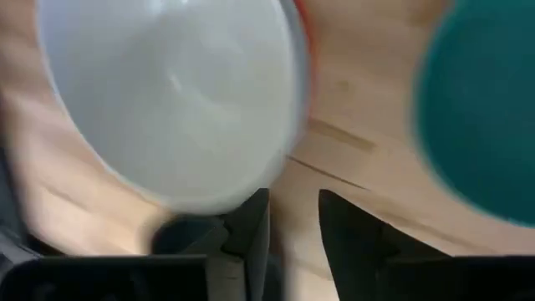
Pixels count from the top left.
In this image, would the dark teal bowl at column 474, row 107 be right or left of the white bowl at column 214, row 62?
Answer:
right
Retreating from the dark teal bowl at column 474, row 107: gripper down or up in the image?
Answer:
down
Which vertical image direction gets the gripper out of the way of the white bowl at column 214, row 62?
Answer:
down
